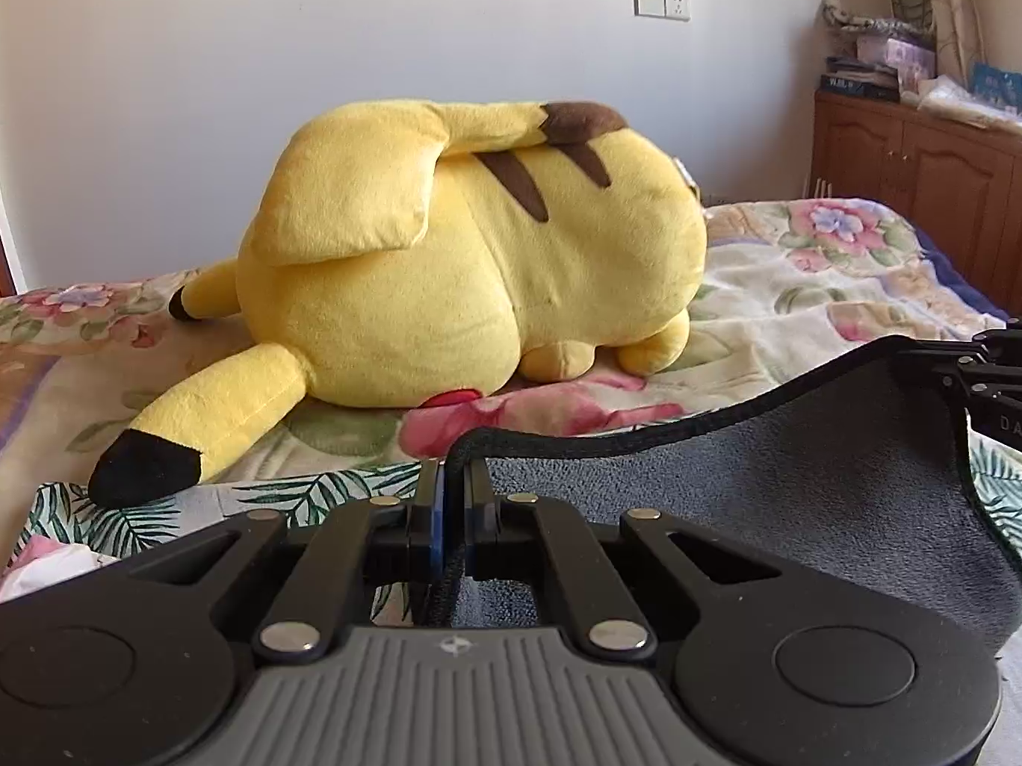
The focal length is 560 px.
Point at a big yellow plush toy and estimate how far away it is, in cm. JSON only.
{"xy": [425, 250], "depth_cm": 37.2}
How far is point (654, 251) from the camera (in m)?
0.405
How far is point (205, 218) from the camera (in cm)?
132.4
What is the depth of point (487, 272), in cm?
39.3
